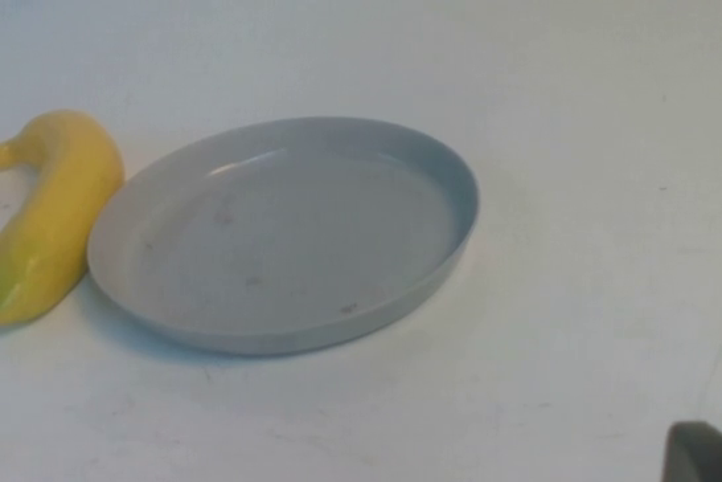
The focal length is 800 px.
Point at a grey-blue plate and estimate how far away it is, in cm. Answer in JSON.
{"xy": [284, 232], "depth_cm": 41.8}
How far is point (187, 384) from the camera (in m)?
0.34
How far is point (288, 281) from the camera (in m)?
0.39
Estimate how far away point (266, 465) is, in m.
0.31
